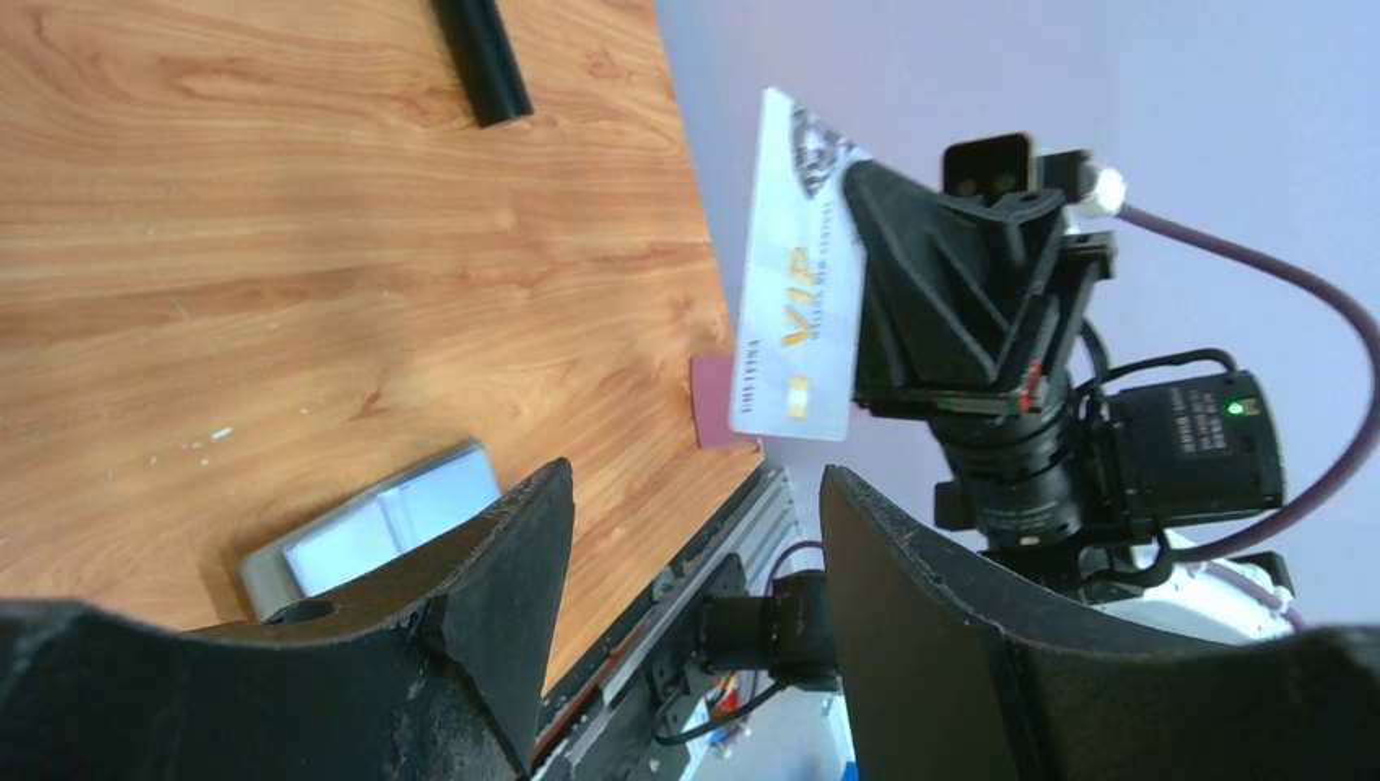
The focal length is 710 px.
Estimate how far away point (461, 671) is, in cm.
7.7
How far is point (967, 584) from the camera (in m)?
0.09
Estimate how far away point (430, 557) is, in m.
0.09
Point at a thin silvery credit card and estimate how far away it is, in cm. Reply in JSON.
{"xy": [803, 277], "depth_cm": 18.5}
